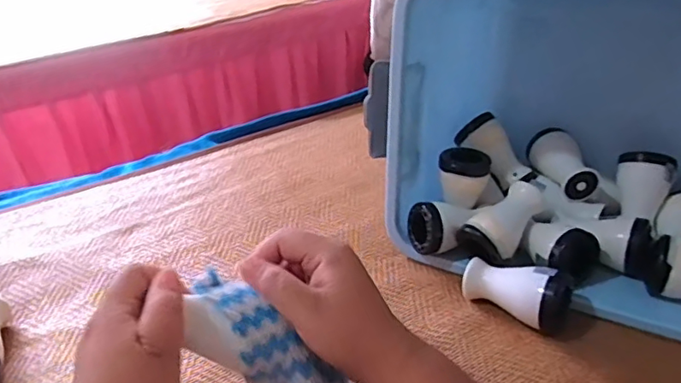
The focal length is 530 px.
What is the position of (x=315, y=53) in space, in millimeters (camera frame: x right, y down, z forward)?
(-69, -380, 1466)

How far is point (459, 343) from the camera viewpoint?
0.501 m

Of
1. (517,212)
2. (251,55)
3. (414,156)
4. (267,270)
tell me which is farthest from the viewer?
(251,55)

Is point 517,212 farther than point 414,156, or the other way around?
point 414,156

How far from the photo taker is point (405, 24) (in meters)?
0.530

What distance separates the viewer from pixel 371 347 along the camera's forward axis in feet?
1.112

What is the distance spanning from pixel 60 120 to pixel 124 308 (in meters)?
1.033

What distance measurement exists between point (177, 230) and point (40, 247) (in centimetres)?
15.7

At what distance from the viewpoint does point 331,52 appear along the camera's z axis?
1.486m

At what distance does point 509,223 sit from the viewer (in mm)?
549

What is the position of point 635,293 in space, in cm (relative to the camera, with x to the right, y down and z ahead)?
(29.7, 10.3, 53.7)

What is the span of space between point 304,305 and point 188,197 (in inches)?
16.50

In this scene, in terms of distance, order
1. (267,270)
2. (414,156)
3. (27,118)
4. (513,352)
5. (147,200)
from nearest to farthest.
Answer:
(267,270) → (513,352) → (414,156) → (147,200) → (27,118)

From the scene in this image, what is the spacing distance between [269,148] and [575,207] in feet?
1.434

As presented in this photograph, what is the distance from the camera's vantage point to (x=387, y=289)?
0.573 m

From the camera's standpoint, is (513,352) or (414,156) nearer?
(513,352)

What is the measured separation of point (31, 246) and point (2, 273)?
0.045m

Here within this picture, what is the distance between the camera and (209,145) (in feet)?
2.747

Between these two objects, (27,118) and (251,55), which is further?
(251,55)

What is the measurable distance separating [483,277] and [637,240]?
0.160 metres

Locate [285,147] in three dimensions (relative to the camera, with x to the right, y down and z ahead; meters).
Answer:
(-0.084, -0.067, 0.817)

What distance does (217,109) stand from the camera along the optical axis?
1377 mm

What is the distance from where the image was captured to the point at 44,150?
3.972ft
